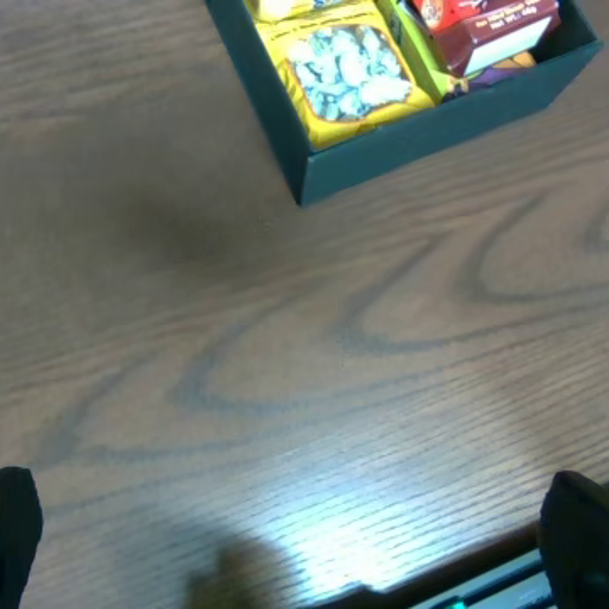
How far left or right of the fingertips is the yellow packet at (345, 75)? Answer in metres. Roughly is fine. 0.04m to the right, approximately.
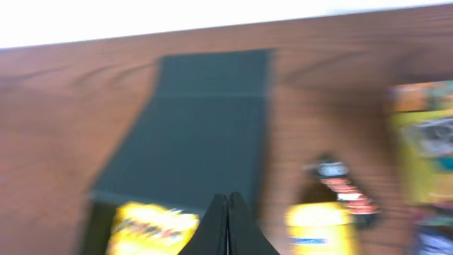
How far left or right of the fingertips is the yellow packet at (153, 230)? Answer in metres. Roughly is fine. 0.09m to the left, approximately.
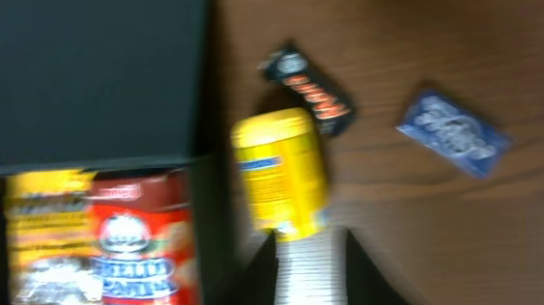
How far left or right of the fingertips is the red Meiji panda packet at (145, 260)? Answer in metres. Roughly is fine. 0.11m to the left, approximately.
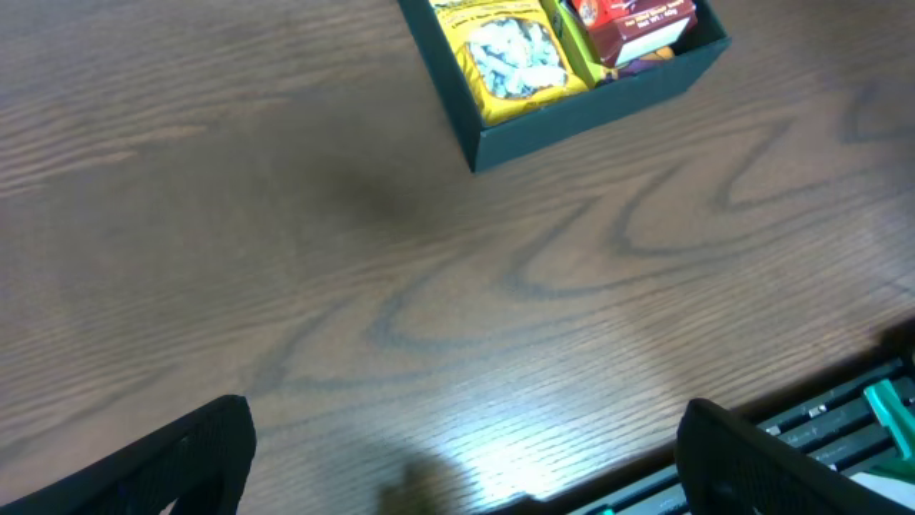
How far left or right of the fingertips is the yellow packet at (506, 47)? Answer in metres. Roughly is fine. 0.04m to the right, approximately.
